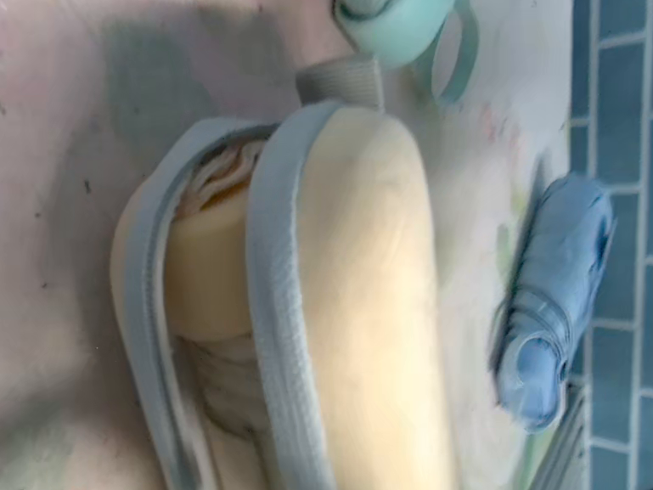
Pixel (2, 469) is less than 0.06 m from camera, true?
nope
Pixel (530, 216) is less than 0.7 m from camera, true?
yep
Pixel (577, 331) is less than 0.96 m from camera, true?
yep
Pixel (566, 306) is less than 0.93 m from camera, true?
yep
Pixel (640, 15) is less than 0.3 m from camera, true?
nope
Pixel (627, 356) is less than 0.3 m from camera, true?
nope
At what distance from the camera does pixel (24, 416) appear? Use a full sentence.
The range from the camera to pixel (24, 416) is 0.097 m.
